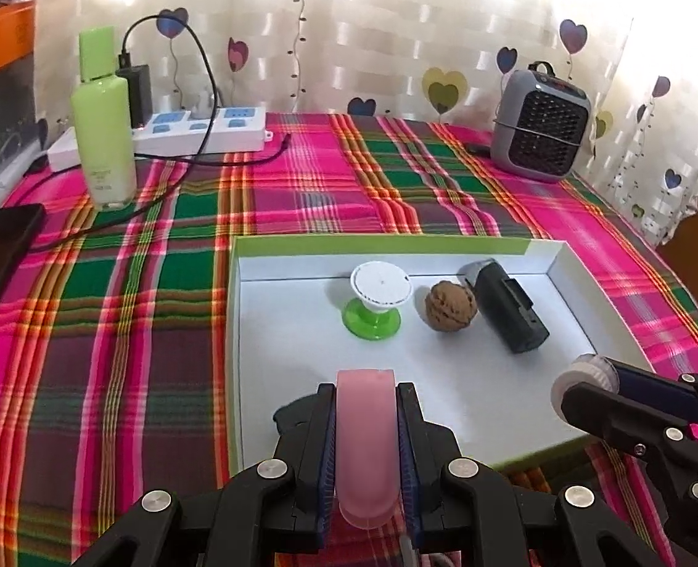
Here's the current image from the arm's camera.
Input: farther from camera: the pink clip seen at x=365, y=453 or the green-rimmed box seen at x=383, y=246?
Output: The green-rimmed box.
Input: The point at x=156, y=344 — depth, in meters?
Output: About 0.190 meters.
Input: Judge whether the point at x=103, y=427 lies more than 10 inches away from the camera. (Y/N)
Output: N.
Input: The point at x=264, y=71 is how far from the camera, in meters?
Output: About 0.439 meters.
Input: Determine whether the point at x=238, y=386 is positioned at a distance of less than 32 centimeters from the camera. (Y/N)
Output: Y.
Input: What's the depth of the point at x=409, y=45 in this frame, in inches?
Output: About 18.1 inches.
